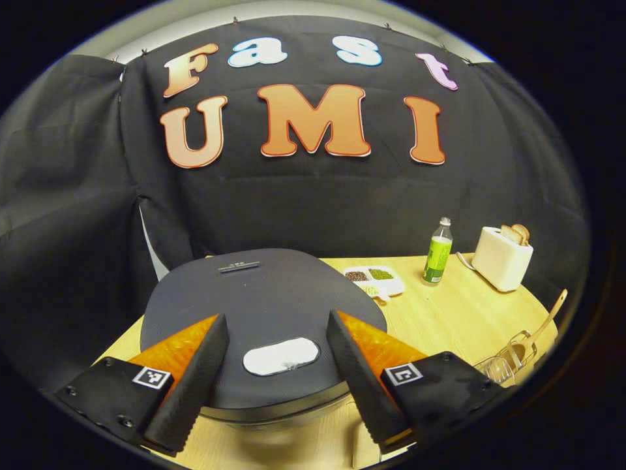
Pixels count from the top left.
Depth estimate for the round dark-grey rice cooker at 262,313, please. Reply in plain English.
Maybe 170 mm.

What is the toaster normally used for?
Browning slices of bread

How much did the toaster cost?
Can't tell from the photo

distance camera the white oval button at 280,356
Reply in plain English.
It's 123 mm away.

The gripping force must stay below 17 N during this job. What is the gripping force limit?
The gripping force must stay below 17 N.

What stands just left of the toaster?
A bottle with a green label

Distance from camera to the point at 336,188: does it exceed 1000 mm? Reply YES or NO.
NO.

